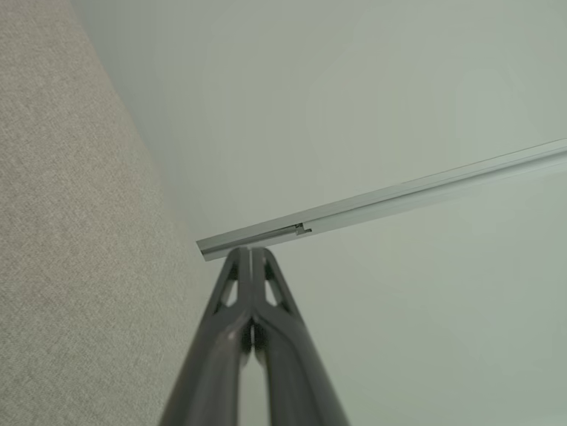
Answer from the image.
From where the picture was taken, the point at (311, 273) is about 865 millimetres away.
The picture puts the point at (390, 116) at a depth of 702 millimetres.
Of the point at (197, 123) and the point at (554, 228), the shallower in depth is the point at (197, 123).
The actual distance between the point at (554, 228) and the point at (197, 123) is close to 793 millimetres.
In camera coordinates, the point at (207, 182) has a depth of 742 millimetres.
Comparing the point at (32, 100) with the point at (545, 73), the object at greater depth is the point at (545, 73).
